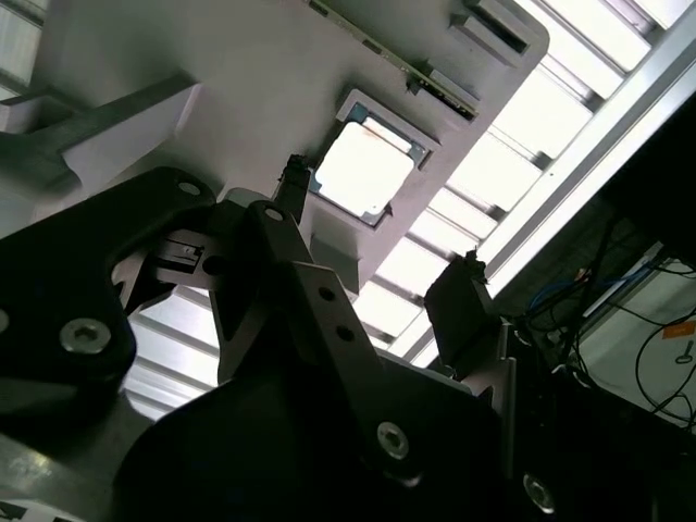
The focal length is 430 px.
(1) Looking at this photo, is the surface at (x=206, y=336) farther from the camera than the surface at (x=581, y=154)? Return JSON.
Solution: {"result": true}
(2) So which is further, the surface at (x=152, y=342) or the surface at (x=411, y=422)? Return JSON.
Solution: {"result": "surface at (x=152, y=342)"}
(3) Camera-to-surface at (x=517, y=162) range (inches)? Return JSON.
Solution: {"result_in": 9.9}
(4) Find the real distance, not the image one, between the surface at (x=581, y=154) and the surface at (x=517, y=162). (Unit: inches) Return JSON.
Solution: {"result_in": 1.5}
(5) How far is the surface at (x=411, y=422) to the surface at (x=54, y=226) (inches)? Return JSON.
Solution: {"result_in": 2.8}
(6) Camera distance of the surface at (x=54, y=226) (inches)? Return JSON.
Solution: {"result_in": 3.0}
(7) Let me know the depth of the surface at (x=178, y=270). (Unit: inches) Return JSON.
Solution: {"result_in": 3.9}
